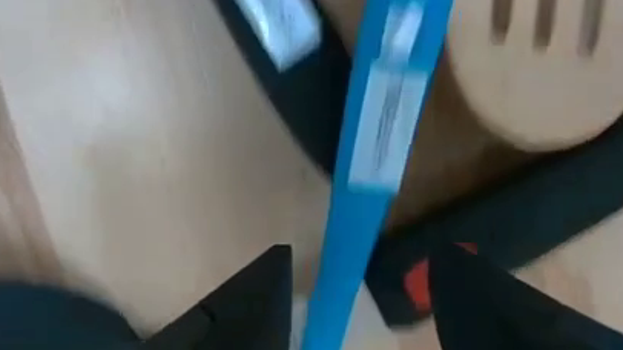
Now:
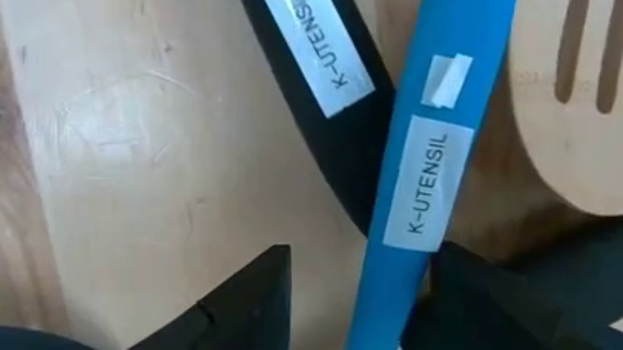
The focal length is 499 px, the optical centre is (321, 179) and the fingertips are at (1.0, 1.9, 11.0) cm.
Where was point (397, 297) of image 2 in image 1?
[361, 237]
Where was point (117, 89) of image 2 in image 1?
[86, 59]
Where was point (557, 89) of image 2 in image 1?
[495, 32]
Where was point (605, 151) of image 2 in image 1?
[541, 87]
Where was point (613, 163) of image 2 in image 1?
[550, 99]
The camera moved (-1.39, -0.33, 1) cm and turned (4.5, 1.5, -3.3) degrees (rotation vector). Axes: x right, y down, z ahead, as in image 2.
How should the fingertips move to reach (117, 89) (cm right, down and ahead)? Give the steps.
In image 1: (86, 59)
Lens distortion: small
With the camera's turn undone = (86, 59) rotated by (-4.5, -1.5, 3.3) degrees = (80, 85)
Shift in x = 80 - 117 = -37 px
Pixels from centre = 80 - 321 = -241 px
Depth = (focal length * move right - pixels from centre * move ahead) / shift = (499 * (-1.39) - (-241) * 1) / (-37) = (-693.61 - (-241)) / (-37) = -452.61 / (-37) = 12.2 cm
Right of the camera = (x - centre x) * depth / focal length = (117 - 321) * 12.2 / 499 = -5.0 cm
Down from the camera = (y - centre y) * depth / focal length = (89 - 179) * 12.2 / 499 = -2.2 cm
Offset = (right, down, depth) - fingertips = (-5.0, -2.2, 12.2) - (1.0, 1.9, 11.0) = (-6.0, -4.1, 1.2) cm
Between the fingers? no
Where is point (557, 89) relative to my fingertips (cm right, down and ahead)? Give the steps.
In image 1: (495, 32)
Lens distortion: small
With the camera's turn undone = (495, 32) rotated by (-4.5, -1.5, 3.3) degrees = (484, 84)
Shift in x = 484 - 557 = -73 px
Pixels from centre = 484 - 321 = 163 px
Depth = (focal length * move right - pixels from centre * move ahead) / shift = (499 * (-1.39) - 163 * 1) / (-73) = (-693.61 - 163) / (-73) = -856.61 / (-73) = 11.7 cm
Right of the camera = (x - centre x) * depth / focal length = (557 - 321) * 11.7 / 499 = 5.5 cm
Down from the camera = (y - centre y) * depth / focal length = (89 - 179) * 11.7 / 499 = -2.1 cm
Offset = (right, down, depth) - fingertips = (5.5, -2.1, 11.7) - (1.0, 1.9, 11.0) = (4.5, -4.0, 0.7) cm
Between the fingers? no
